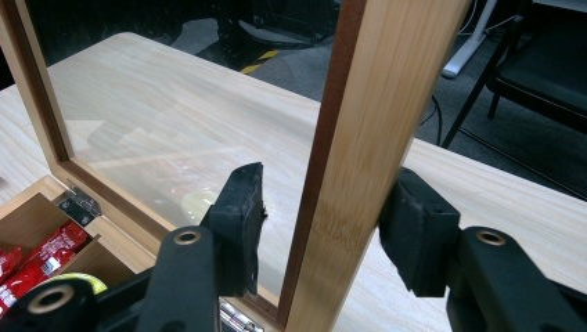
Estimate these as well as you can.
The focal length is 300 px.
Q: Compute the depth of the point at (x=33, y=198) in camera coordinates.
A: about 8.3 inches
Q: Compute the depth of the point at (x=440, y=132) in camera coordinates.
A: about 48.4 inches
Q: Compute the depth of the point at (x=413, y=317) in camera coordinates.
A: about 8.7 inches
